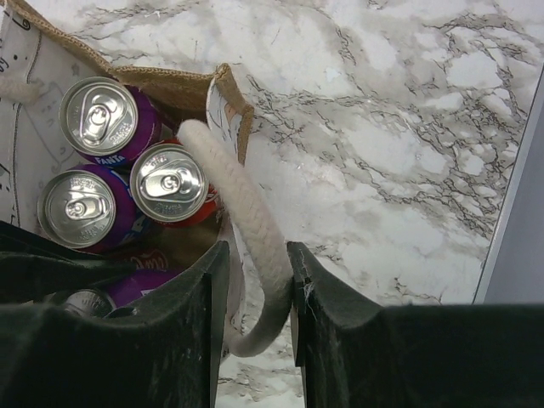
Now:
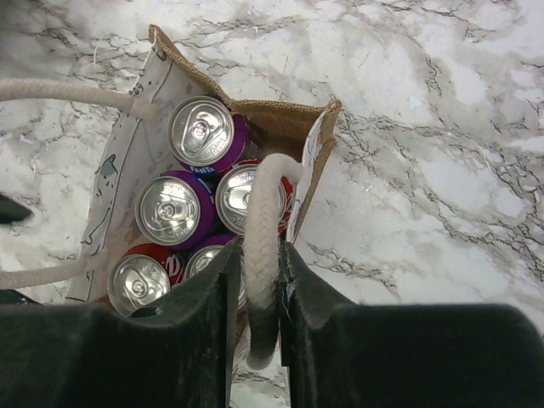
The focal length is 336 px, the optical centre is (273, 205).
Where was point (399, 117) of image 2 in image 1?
[319, 90]
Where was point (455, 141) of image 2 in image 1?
[375, 107]
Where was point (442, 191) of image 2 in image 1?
[371, 158]
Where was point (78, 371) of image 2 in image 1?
on the gripper
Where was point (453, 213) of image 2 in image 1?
[384, 178]
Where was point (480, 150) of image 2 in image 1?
[400, 113]
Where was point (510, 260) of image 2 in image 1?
[442, 214]
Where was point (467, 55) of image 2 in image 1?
[374, 23]
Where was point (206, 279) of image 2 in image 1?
on the gripper
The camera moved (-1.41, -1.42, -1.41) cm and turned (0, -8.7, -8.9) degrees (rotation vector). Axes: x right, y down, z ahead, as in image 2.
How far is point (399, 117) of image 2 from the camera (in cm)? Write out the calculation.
Match in image 1: (319, 90)
Lens distortion: small
Corrected for the turn = (319, 90) rotated by (0, 8.7, 8.9) degrees = (391, 99)
Parallax in y = 99 − 117 = -18 px
Pixels from centre = 99 − 205 = -106 px
Depth = (focal length × move down − pixels from centre × move ahead) / parallax = (336 × (-1.42) − (-106) × (-1.41)) / (-18) = (-477.12 − 149.46) / (-18) = -626.58 / (-18) = 34.8 cm
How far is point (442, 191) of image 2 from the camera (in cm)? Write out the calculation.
Match in image 1: (371, 158)
Lens distortion: small
Corrected for the turn = (371, 158) rotated by (0, 8.7, 8.9) degrees = (436, 176)
Parallax in y = 176 − 191 = -15 px
Pixels from centre = 176 − 205 = -29 px
Depth = (focal length × move down − pixels from centre × move ahead) / parallax = (336 × (-1.42) − (-29) × (-1.41)) / (-15) = (-477.12 − 40.89) / (-15) = -518.01 / (-15) = 34.5 cm
